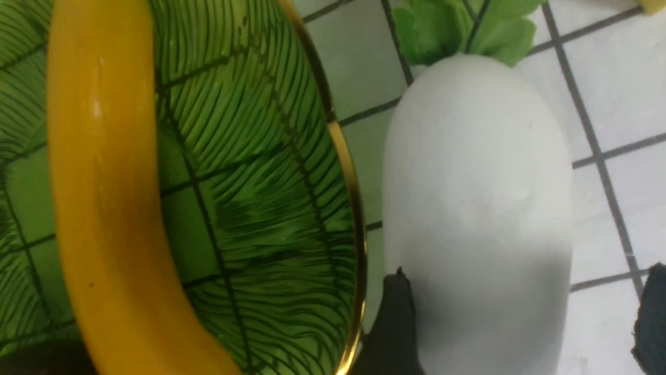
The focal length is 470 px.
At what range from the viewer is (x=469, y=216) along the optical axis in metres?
0.114

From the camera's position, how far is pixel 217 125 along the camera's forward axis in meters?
0.193

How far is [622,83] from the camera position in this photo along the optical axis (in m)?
0.152

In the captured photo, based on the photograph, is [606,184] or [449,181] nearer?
[449,181]

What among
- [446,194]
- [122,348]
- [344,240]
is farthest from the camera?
[344,240]

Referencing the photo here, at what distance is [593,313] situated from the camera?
0.161 metres

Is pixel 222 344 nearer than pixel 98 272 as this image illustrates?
No

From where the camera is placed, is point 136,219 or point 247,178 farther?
point 247,178

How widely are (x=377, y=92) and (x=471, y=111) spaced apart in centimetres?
6.3

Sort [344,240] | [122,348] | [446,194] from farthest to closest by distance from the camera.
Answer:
[344,240] > [122,348] > [446,194]

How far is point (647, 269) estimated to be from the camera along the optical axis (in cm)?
15.5

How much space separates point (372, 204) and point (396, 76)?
0.157 feet

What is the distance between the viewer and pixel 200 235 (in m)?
0.201

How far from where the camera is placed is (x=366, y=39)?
17.4cm

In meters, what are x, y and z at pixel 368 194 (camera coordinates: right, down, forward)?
(0.010, -0.001, 0.179)

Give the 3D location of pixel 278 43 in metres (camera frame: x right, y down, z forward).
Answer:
(-0.024, -0.057, 0.178)

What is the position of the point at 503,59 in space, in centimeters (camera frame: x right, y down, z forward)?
(4.7, -4.0, 13.9)

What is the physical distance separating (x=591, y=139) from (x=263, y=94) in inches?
4.67

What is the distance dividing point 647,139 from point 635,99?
0.53 inches

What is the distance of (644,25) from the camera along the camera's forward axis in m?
0.149

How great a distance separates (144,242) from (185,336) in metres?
0.035

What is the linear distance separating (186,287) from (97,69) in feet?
0.316

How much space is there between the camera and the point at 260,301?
0.193 metres
